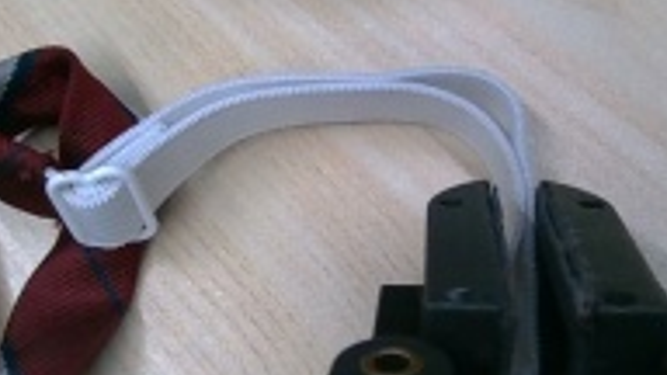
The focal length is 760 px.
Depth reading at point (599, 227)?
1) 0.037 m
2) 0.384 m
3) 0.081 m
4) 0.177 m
3

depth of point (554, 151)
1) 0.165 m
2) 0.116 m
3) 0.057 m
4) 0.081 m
2

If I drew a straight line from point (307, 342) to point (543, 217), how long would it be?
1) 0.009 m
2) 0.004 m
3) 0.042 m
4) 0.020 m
3

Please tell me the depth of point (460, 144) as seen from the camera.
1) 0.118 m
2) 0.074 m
1

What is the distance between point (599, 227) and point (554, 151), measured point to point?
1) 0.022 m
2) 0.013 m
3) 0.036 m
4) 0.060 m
3

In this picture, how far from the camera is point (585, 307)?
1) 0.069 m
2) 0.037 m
1

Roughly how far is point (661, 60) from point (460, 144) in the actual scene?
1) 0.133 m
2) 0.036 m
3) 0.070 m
2

